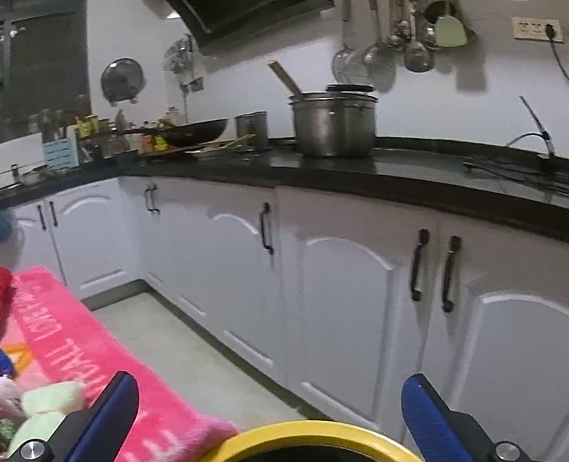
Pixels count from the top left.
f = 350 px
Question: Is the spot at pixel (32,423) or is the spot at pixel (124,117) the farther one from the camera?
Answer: spot at pixel (124,117)

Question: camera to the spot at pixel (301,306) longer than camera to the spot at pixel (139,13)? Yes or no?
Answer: No.

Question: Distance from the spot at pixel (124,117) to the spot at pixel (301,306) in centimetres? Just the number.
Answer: 195.8

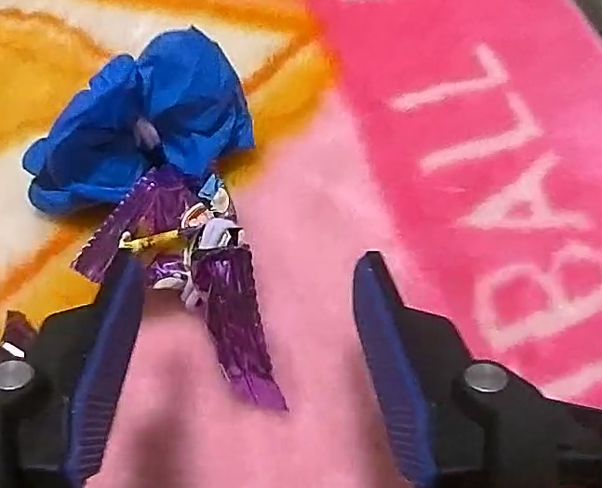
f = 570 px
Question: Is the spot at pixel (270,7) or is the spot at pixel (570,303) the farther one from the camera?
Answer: spot at pixel (270,7)

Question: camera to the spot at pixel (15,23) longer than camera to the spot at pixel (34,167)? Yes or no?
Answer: Yes.

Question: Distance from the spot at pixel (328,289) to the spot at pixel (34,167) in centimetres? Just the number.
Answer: 10.4

